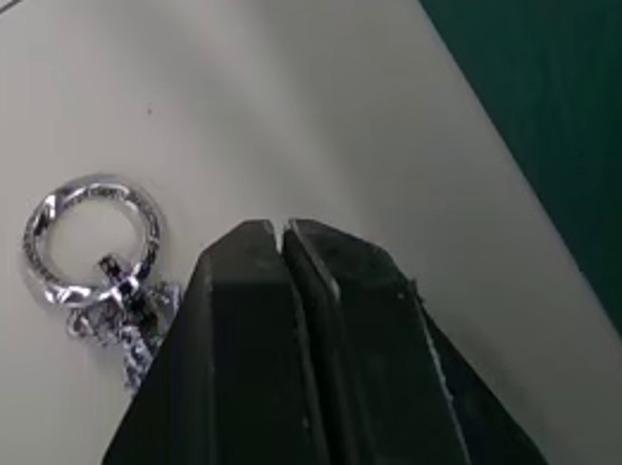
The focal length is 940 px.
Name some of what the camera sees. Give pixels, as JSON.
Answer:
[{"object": "chain", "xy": [96, 244]}]

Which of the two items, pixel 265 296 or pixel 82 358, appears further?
pixel 82 358

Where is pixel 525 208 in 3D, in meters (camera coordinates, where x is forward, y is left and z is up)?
(0.134, -0.029, 0.004)

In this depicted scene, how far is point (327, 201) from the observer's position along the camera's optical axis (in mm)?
135

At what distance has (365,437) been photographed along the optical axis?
0.06m

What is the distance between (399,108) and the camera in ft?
0.46

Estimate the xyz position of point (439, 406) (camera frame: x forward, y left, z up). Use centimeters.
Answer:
(6.7, -0.9, -1.2)

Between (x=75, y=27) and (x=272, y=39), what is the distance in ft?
0.11

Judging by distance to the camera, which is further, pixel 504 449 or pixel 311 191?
pixel 311 191

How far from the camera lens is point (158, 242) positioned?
0.13 metres

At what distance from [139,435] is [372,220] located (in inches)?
2.84

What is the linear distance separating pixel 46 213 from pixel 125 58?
29 mm

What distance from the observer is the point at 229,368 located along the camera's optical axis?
67 mm

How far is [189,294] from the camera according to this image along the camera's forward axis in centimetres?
7.8

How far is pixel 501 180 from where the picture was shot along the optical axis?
135 millimetres

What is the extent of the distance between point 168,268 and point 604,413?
5.9cm

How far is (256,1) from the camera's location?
0.485 ft
